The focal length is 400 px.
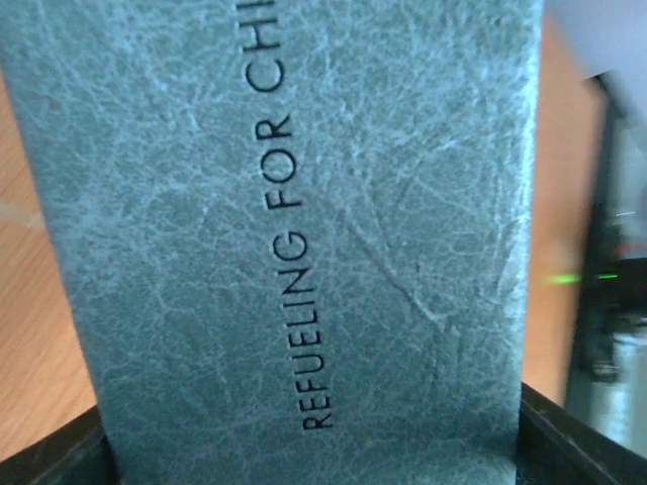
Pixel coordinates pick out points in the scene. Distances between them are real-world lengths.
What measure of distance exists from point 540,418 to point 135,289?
64 mm

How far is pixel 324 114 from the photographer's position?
0.049 meters

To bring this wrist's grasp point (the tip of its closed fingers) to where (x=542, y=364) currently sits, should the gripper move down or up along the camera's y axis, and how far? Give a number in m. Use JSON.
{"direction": "down", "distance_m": 0.081}

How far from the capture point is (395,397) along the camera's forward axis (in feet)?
0.197

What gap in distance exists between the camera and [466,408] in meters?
0.062

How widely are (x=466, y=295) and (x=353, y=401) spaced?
2.3cm

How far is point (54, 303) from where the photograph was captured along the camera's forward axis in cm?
16.4

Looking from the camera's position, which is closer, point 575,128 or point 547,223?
point 547,223

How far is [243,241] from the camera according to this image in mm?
53

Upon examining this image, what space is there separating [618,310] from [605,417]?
0.394 ft

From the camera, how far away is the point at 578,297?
1.391 ft

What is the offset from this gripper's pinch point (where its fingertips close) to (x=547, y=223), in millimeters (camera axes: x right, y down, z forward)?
(246, -57, 332)

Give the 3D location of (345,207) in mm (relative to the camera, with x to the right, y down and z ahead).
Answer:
(3, -5, 53)

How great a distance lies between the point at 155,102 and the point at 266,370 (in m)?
0.039

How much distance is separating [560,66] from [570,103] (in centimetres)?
5.1

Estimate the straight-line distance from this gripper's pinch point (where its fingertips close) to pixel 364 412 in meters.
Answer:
0.036

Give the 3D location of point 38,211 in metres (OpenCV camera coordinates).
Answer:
(-0.119, -0.014, 0.166)

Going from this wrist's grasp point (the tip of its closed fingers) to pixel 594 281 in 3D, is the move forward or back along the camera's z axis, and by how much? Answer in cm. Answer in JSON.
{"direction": "forward", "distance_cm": 33.2}

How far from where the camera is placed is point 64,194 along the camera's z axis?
5.0 centimetres

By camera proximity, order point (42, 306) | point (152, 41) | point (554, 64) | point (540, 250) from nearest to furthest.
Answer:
point (152, 41), point (42, 306), point (540, 250), point (554, 64)

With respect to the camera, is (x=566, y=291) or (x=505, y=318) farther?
(x=566, y=291)

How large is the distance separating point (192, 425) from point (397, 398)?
0.106ft

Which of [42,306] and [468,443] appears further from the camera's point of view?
[42,306]

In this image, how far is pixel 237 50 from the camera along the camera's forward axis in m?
0.046

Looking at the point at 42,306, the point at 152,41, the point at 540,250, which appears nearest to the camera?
the point at 152,41

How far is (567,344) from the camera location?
1.323 ft

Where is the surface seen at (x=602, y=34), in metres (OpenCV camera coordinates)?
(0.366, -0.272, 0.509)
